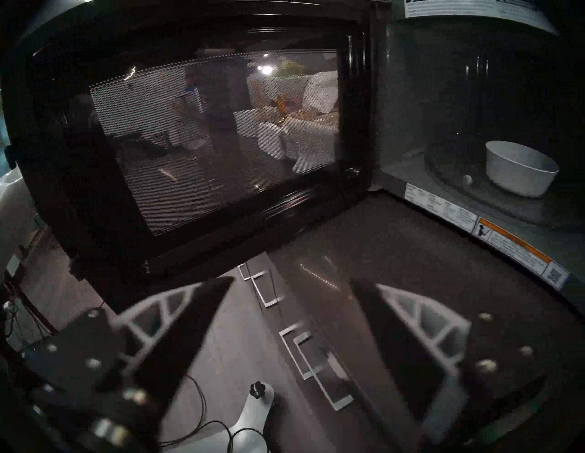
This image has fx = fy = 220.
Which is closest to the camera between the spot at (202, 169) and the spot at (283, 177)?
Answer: The spot at (202, 169).
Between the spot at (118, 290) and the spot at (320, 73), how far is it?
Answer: 13 inches.
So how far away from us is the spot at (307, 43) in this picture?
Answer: 9 inches.
